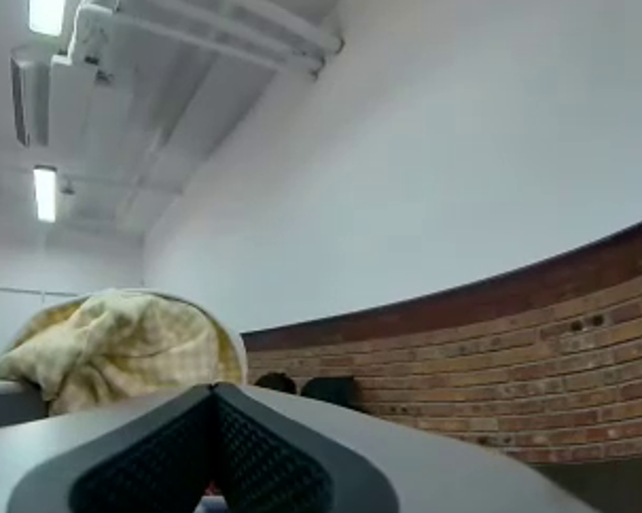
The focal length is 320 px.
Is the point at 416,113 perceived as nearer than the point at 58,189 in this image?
Yes

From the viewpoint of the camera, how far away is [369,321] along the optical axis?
162.9cm

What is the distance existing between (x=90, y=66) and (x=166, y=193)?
2118 mm

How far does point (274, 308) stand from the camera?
198.4cm

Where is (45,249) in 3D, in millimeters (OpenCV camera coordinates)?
(-3667, -43, 3283)

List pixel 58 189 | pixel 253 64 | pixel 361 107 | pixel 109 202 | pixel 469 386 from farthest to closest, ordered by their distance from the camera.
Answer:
pixel 109 202
pixel 58 189
pixel 253 64
pixel 361 107
pixel 469 386

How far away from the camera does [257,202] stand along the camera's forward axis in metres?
2.196

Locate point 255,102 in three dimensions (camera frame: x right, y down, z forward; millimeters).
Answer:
(-456, -1183, 2274)

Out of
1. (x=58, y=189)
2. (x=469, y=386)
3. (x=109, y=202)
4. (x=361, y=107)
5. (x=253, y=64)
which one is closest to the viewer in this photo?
(x=469, y=386)

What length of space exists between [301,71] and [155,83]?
3.787 ft

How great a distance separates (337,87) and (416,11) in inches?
22.08

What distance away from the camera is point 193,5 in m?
1.170

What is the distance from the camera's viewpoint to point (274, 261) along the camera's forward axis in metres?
2.019

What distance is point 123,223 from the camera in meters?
3.865

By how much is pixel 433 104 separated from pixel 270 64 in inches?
35.91

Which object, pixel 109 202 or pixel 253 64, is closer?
pixel 253 64

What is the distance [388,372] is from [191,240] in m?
2.272

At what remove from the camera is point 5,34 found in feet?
3.952

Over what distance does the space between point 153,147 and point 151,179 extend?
485 mm

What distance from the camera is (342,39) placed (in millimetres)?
1641

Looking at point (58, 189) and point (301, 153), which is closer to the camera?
point (301, 153)

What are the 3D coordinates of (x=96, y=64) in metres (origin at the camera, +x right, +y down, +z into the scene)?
(-1.161, -1.067, 1.273)

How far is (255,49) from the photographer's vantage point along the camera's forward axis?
5.250 ft
